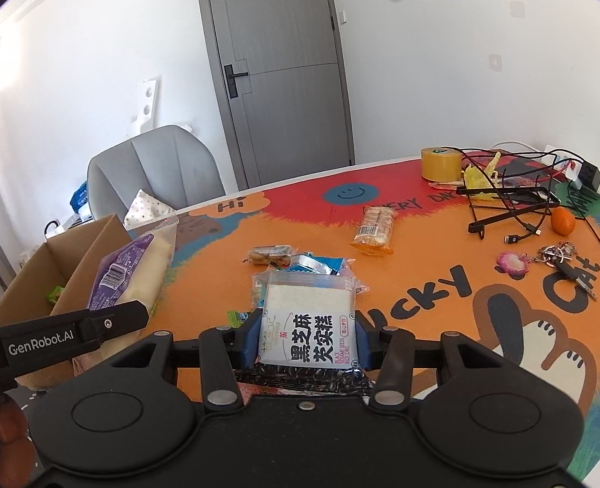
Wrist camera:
### So how far away from us is the surface at [432, 177] in this picture? In inches, please.
18.5in

### Guess how far the surface at [184, 175] is from the lens. In inches, please.
36.7in

### So how far away from us is the surface at [148, 330] in this picture? In inches, please.
10.8in

